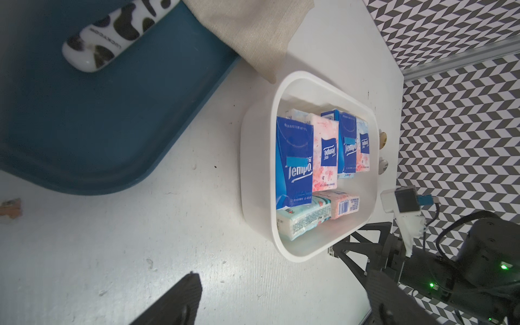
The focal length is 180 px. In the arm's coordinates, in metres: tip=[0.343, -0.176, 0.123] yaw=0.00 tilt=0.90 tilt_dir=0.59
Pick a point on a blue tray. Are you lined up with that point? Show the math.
Blue tray: pixel (113, 126)
Going straight down, the gripper lands at: (192, 229)
Error right in the picture ≈ -0.053 m
Error up in the picture ≈ 0.079 m
Picture right, in the arm's axes = (cos(yaw), sin(yaw)) = (cos(0.00), sin(0.00)) = (1.000, 0.000)
Picture up, in the arm's axes = (-sin(yaw), cos(yaw)) = (0.000, 1.000)
Move = error right * picture right + error up * picture up = -0.053 * (1.000, 0.000) + 0.079 * (0.000, 1.000) = (-0.053, 0.079) m
Target = tip + move = (0.343, -0.176) + (-0.053, 0.079) = (0.290, -0.097) m
Distance to move = sqrt((-0.053)^2 + 0.079^2) = 0.095 m
Lined up (within 0.02 m)? 0.095 >= 0.02, so no
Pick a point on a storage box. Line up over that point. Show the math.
Storage box: pixel (253, 174)
Going straight down, the gripper lands at: (192, 229)
Error right in the picture ≈ 0.042 m
Error up in the picture ≈ 0.047 m
Picture right, in the arm's axes = (cos(yaw), sin(yaw)) = (cos(0.00), sin(0.00)) = (1.000, 0.000)
Picture up, in the arm's axes = (-sin(yaw), cos(yaw)) = (0.000, 1.000)
Move = error right * picture right + error up * picture up = 0.042 * (1.000, 0.000) + 0.047 * (0.000, 1.000) = (0.042, 0.047) m
Target = tip + move = (0.343, -0.176) + (0.042, 0.047) = (0.385, -0.129) m
Distance to move = sqrt(0.042^2 + 0.047^2) = 0.063 m
Lined up before moving (within 0.02 m)? 0.063 >= 0.02, so no
